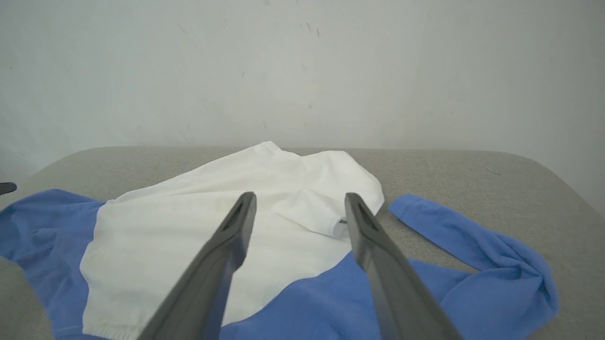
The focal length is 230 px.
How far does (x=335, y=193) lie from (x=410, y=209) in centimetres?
9.3

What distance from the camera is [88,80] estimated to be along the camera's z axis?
636 millimetres

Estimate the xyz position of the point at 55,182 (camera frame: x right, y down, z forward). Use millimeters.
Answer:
(-487, 26, 442)

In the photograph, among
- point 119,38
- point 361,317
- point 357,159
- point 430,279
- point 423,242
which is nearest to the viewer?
point 361,317

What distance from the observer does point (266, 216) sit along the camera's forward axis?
11.78 inches

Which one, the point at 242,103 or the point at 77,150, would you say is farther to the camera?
the point at 77,150

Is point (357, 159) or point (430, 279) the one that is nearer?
point (430, 279)

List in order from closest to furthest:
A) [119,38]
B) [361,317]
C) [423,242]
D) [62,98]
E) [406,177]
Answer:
[361,317] < [423,242] < [406,177] < [119,38] < [62,98]

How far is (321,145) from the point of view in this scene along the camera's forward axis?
0.622 m

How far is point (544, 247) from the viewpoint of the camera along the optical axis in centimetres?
24.7

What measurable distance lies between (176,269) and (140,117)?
2.003 ft

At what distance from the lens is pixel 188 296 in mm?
62

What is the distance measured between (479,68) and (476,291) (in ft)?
1.453

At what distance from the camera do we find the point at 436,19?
0.414m

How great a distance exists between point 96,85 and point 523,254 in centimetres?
95.5

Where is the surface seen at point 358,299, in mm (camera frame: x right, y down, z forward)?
(52, 117, 210)

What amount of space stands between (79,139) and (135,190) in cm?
67.0

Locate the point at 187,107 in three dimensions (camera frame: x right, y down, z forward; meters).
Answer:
(-0.309, -0.169, 0.632)

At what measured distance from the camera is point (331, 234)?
25.4 cm

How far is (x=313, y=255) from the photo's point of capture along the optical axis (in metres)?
0.250

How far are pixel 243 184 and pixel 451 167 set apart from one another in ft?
1.127

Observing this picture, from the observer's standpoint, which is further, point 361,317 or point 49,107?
point 49,107

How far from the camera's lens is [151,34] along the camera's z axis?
526mm
